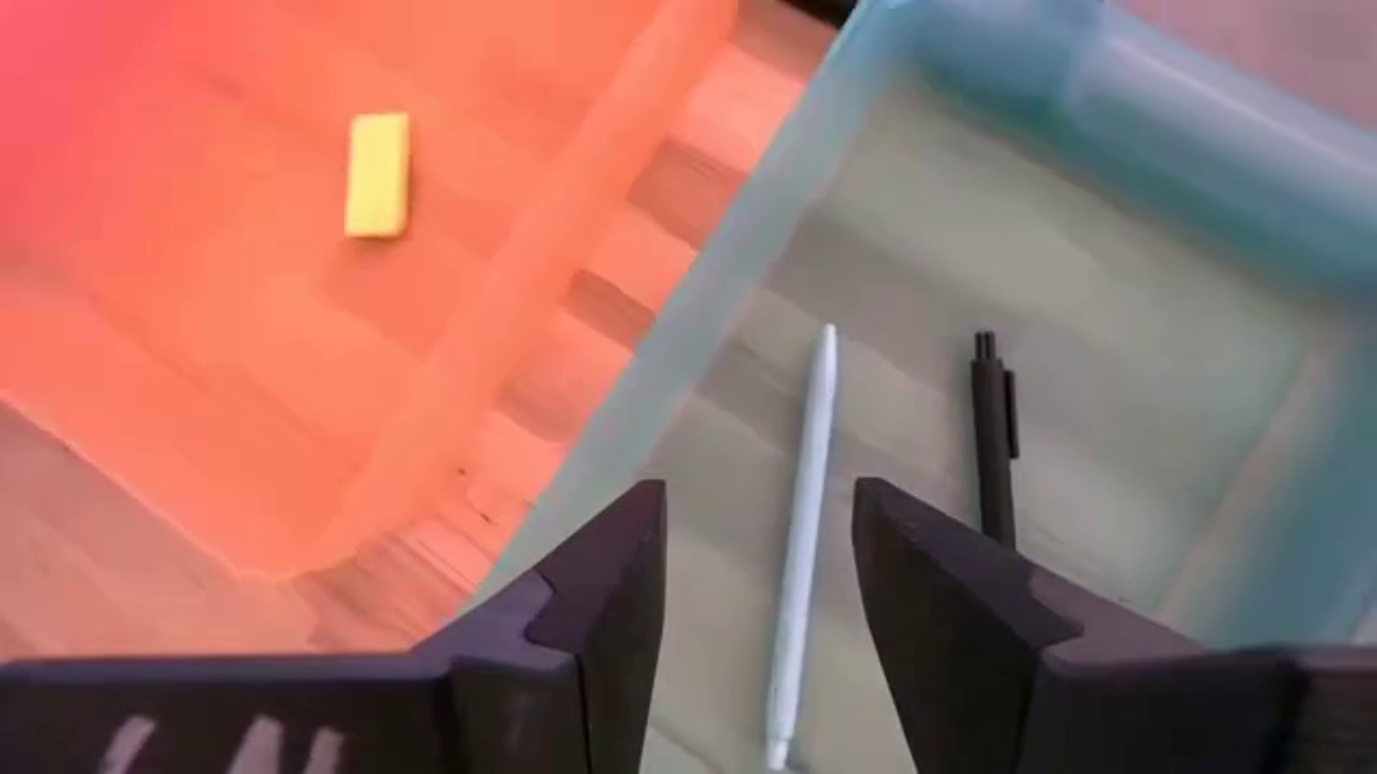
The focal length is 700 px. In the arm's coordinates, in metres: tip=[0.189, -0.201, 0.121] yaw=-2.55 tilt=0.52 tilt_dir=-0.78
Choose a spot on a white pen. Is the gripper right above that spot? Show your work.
White pen: pixel (801, 540)
Where the gripper would land: (779, 500)
Gap right in the image ~ 0.008 m
Gap up in the image ~ -0.014 m
Image right, in the arm's axes = (cos(yaw), sin(yaw)) = (cos(-2.55), sin(-2.55)) = (-0.830, -0.558)
Image up, in the arm's axes = (-sin(yaw), cos(yaw)) = (0.558, -0.830)
Move = gap right * image right + gap up * image up = 0.008 * (-0.830, -0.558) + (-0.014) * (0.558, -0.830) = (-0.014, 0.007) m
New position = tip + move = (0.189, -0.201) + (-0.014, 0.007) = (0.175, -0.194) m
Length of the move = sqrt((-0.014)**2 + 0.007**2) = 0.016 m
Lined up (within 0.02 m)? 0.016 < 0.02, so yes
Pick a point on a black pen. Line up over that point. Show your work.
Black pen: pixel (990, 437)
Where the gripper would land: (779, 500)
Gap right in the image ~ 0.070 m
Gap up in the image ~ 0.020 m
Image right, in the arm's axes = (cos(yaw), sin(yaw)) = (cos(-2.55), sin(-2.55)) = (-0.830, -0.558)
Image up, in the arm's axes = (-sin(yaw), cos(yaw)) = (0.558, -0.830)
Move = gap right * image right + gap up * image up = 0.070 * (-0.830, -0.558) + 0.020 * (0.558, -0.830) = (-0.047, -0.056) m
New position = tip + move = (0.189, -0.201) + (-0.047, -0.056) = (0.142, -0.257) m
Length of the move = sqrt((-0.047)**2 + (-0.056)**2) = 0.073 m
Lined up to begin with (within 0.02 m)? 0.073 >= 0.02, so no
